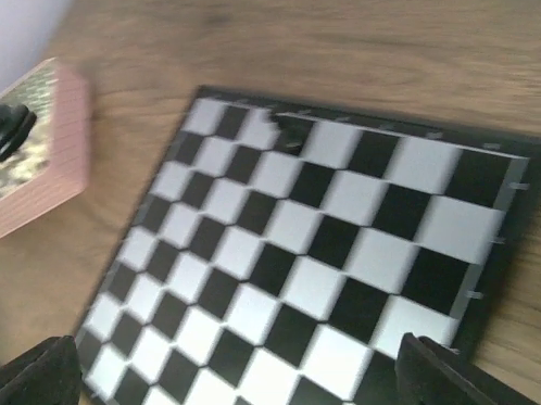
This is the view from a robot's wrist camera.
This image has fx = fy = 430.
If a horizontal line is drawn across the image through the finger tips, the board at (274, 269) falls above it.
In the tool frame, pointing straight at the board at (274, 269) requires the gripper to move down.
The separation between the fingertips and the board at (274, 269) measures 192 millimeters.
